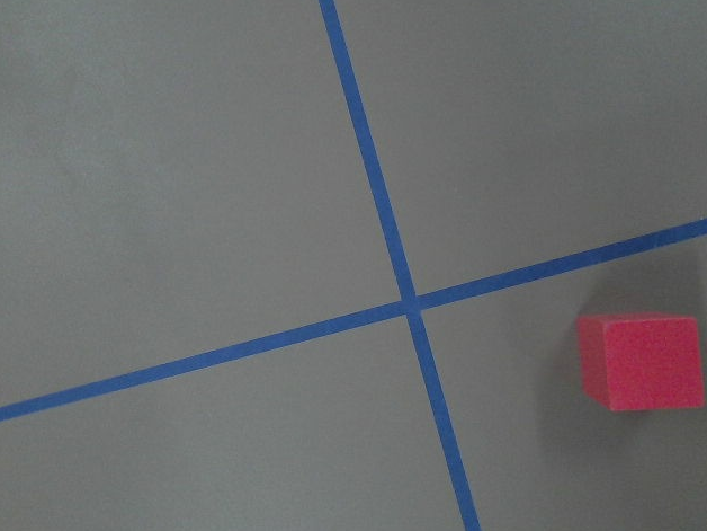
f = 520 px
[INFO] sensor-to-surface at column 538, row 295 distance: 34.2 cm.
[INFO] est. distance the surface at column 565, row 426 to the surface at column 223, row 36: 35.3 cm.
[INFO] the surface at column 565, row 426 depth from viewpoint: 34.0 cm.
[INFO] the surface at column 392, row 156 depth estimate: 35.5 cm.
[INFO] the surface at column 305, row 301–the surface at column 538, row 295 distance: 15.6 cm.
